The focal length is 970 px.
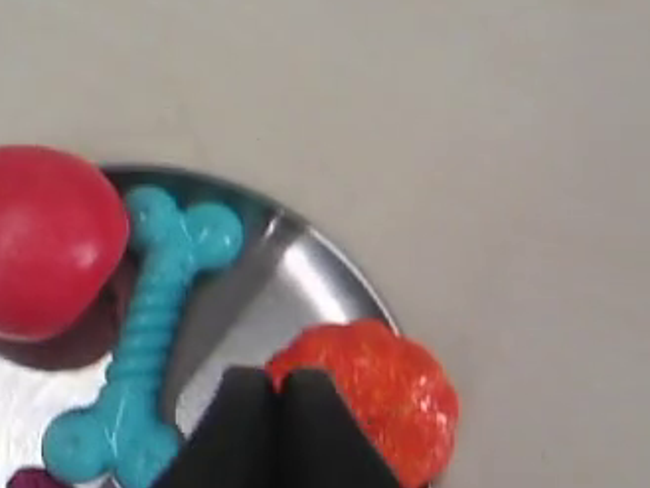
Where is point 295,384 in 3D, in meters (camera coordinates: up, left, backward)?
(-0.016, 0.003, -0.113)

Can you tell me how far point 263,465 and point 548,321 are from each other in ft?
1.32

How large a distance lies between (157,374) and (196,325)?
3.6 cm

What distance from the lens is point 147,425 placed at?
0.40m

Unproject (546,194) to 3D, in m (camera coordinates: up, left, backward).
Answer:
(0.025, -0.111, -0.500)

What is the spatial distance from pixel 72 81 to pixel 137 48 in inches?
1.48

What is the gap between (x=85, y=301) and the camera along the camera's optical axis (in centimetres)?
39.0

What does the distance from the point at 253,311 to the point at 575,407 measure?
15.7 cm

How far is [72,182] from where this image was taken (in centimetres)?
37.8

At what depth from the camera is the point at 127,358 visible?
40.7 centimetres

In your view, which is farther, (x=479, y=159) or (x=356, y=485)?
(x=479, y=159)

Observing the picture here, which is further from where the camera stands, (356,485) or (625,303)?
(625,303)

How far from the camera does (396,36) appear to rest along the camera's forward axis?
0.51m

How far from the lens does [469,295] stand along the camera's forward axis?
47.5cm

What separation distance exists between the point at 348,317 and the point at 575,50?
0.20m

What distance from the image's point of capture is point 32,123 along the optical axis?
1.509 ft

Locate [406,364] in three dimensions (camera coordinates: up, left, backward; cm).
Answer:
(-4.8, -3.2, -39.2)

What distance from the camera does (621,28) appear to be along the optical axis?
54.2 cm

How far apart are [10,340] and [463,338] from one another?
20.8 centimetres

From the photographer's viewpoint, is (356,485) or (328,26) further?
(328,26)

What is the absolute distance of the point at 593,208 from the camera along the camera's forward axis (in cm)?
50.3
